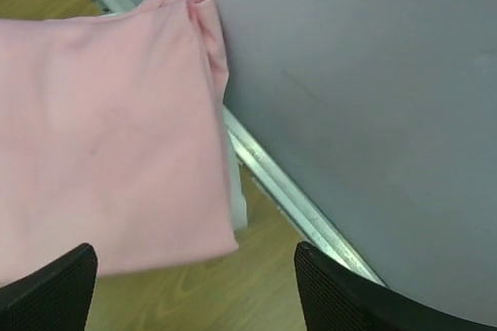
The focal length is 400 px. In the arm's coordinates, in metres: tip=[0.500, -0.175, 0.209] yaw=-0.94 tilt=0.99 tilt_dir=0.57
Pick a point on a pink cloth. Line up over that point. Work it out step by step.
Pink cloth: pixel (45, 137)
Where the gripper would land: (184, 249)
Gap right in the image: about -0.106 m
Gap up in the image: about 0.086 m
Image right, in the arm's axes = (cos(yaw), sin(yaw)) = (cos(-0.94), sin(-0.94)) = (0.590, -0.808)
Image up, in the arm's axes = (-sin(yaw), cos(yaw)) = (0.808, 0.590)
Move = gap right * image right + gap up * image up = -0.106 * (0.590, -0.808) + 0.086 * (0.808, 0.590) = (0.007, 0.136) m
Target = tip + move = (0.500, -0.175) + (0.007, 0.136) = (0.507, -0.039) m
Length of the move = sqrt(0.007^2 + 0.136^2) = 0.136 m
Lined up already (within 0.02 m)? 0.136 >= 0.02, so no
